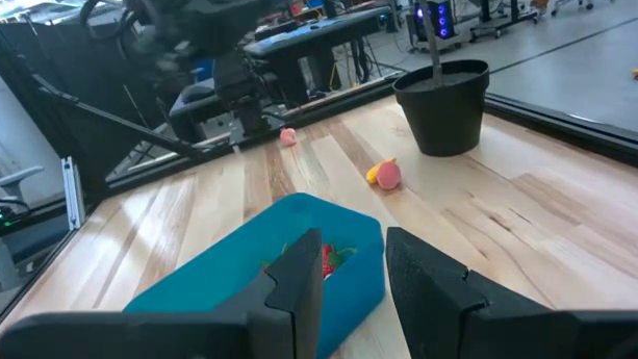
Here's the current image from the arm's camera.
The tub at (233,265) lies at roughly 31 centimeters from the camera.
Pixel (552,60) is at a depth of 297 centimeters.
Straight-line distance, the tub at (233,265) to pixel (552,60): 362 centimeters.
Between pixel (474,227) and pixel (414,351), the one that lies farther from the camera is pixel (474,227).
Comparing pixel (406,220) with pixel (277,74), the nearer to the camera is pixel (406,220).
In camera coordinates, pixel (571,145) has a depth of 39 centimeters.
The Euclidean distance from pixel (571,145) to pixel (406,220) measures 22 centimeters.
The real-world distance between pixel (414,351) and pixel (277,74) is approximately 108 centimeters.
